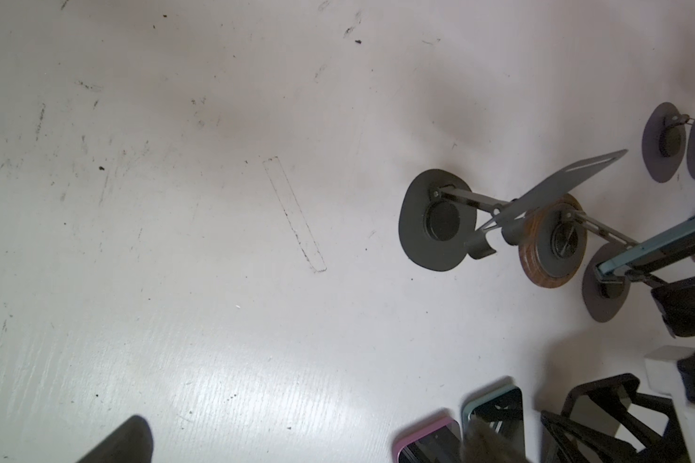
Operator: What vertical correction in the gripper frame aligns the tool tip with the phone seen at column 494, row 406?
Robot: 18 cm down.
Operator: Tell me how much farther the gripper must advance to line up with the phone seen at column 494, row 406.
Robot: 15 cm.
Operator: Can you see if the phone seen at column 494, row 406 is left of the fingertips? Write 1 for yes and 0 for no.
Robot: 0
